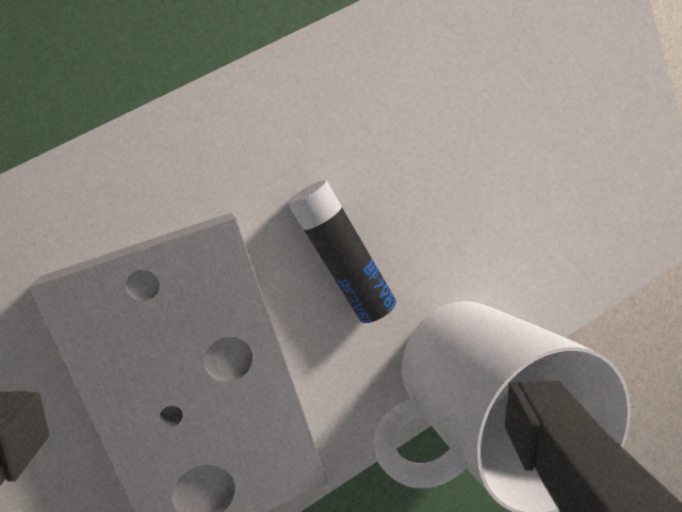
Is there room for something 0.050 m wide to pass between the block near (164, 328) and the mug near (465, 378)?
No
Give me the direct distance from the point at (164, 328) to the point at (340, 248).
0.084 m
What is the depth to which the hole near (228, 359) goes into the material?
0.005 m
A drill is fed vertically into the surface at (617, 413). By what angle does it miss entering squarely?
89 deg
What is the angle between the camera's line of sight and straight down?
20 deg
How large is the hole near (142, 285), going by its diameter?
0.013 m
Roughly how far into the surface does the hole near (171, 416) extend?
0.011 m
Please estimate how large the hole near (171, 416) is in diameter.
0.010 m
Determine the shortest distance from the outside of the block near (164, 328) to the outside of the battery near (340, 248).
0.025 m
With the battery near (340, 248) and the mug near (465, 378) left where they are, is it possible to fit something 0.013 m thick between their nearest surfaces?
Yes
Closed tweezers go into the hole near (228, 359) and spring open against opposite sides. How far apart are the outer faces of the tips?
0.021 m
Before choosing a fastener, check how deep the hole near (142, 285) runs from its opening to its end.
0.005 m
